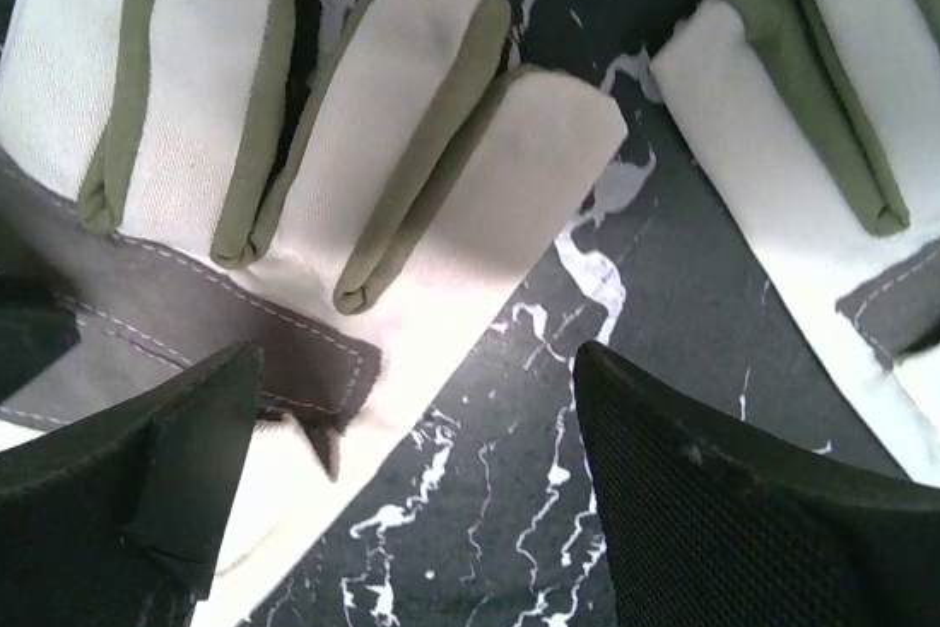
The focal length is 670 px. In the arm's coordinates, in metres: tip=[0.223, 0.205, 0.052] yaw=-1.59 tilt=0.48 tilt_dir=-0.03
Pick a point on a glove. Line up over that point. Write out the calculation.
Glove: pixel (123, 180)
Spot straight below the gripper: (419, 306)
Gap right in the picture ≈ -0.070 m
Gap up in the picture ≈ 0.035 m
Picture right, in the arm's axes = (cos(yaw), sin(yaw)) = (cos(-1.59), sin(-1.59)) = (-0.019, -1.000)
Picture up, in the arm's axes = (-sin(yaw), cos(yaw)) = (1.000, -0.019)
Move = gap right × picture right + gap up × picture up = -0.070 × (-0.019, -1.000) + 0.035 × (1.000, -0.019) = (0.036, 0.069) m
Goal = tip + move = (0.223, 0.205) + (0.036, 0.069) = (0.259, 0.274) m
Distance to move = √(0.036² + 0.069²) = 0.078 m
Already lined up (within 0.02 m)? 0.078 ≥ 0.02, so no
